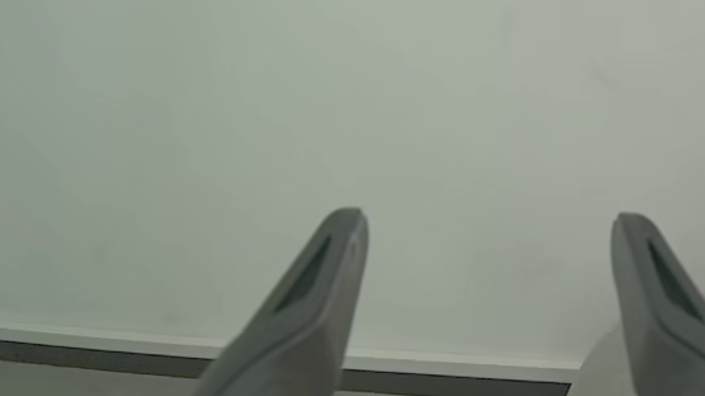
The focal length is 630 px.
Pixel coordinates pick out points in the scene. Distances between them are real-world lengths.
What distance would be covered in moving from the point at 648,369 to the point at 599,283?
2.126ft

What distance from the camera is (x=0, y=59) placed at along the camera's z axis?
0.793m

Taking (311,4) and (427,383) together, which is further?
(427,383)

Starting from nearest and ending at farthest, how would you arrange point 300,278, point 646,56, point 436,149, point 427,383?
point 300,278 < point 646,56 < point 436,149 < point 427,383

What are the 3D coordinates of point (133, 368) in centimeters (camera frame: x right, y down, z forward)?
(-30.1, 23.9, 96.1)

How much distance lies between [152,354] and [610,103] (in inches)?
27.19

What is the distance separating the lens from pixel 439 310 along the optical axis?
76.4 centimetres

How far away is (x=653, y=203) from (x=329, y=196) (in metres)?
0.362

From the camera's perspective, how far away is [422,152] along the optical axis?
2.218 feet

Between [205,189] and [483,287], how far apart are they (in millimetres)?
346

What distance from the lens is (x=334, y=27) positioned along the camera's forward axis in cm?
64.6

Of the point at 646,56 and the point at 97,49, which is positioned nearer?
the point at 646,56

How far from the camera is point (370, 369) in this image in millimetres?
820

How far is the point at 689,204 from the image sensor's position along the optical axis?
0.602 m

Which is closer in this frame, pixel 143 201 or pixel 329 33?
pixel 329 33

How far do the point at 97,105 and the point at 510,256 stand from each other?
0.499 metres

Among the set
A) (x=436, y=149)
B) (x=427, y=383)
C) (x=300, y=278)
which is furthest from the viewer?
(x=427, y=383)

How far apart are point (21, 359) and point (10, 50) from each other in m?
0.474

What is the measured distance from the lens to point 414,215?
714mm

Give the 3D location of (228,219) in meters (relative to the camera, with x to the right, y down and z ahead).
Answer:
(-0.144, 0.025, 0.796)

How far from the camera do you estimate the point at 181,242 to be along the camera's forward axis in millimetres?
835

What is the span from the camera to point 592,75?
1.899ft

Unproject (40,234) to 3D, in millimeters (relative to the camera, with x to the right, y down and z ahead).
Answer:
(-394, 47, 901)
